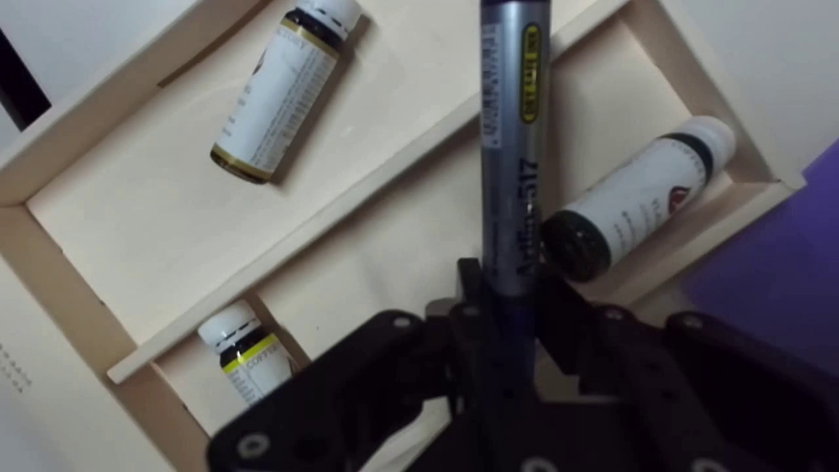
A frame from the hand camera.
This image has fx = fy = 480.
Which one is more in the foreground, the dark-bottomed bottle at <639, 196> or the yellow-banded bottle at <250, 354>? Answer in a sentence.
Looking at the dark-bottomed bottle at <639, 196> and the yellow-banded bottle at <250, 354>, the camera sits closer to the dark-bottomed bottle.
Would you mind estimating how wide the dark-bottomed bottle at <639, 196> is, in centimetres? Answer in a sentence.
From the image, the width of the dark-bottomed bottle at <639, 196> is estimated at 2.3 cm.
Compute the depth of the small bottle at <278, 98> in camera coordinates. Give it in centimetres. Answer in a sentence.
The estimated depth of the small bottle at <278, 98> from the camera is 17.9 cm.
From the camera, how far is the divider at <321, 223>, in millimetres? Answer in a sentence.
From the lens, the divider at <321, 223> is about 193 mm away.
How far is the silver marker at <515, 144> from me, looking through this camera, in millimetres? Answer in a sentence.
In this image, the depth of the silver marker at <515, 144> is roughly 129 mm.
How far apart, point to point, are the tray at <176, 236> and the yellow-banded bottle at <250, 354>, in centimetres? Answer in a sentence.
The straight-line distance between the tray at <176, 236> and the yellow-banded bottle at <250, 354> is 6.1 cm.
